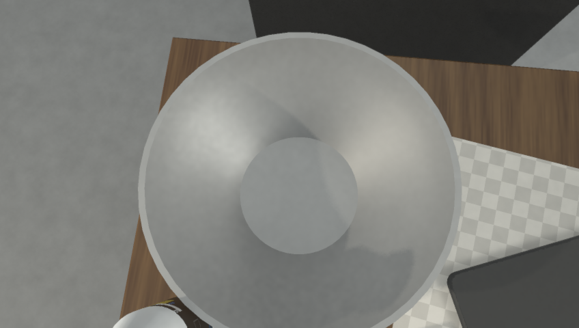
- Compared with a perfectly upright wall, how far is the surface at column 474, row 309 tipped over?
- 90°
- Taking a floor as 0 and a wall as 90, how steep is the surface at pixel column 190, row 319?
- 90°
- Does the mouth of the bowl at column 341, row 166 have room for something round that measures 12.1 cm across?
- Yes
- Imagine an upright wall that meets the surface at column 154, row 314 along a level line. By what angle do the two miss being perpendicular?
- 70°
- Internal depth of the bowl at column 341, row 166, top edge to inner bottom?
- 7.8 cm
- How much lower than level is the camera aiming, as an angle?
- 77°
